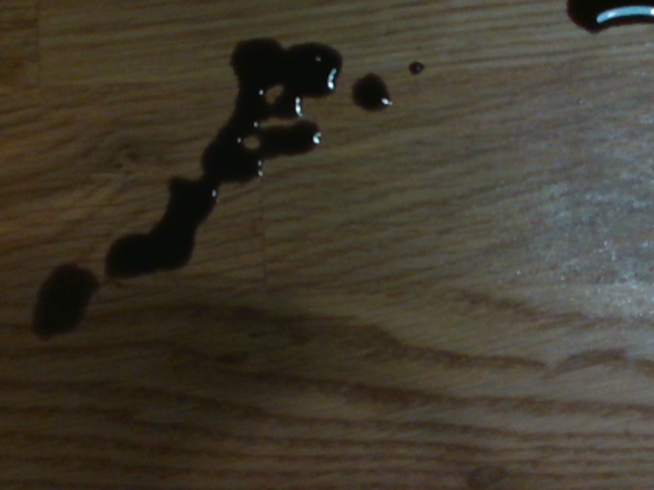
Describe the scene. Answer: Dark, glossy liquid lies in a broken trail of blotches and drops across a wood-grain surface. Another dark, shiny patch is partly visible at the top right corner. The lighting is dim, with a pale sheen on the right side.
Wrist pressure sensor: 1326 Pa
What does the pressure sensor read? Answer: The wrist pressure sensor reads 1326 Pa.
If I'm looking through this camera, how far away is point x=53, y=459? Answer: Around 20.5 centimetres
How far is point x=94, y=343 from me, looking through this camera? Answer: Around 20.6 centimetres
Along the viewing direction, how far away is the spill at x=217, y=170? Answer: Around 20.6 centimetres
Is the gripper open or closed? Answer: No gripper is visible in the photo, so I can't tell.
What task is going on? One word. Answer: Unclear
depth from camera for point x=91, y=305 Answer: Around 20.5 centimetres
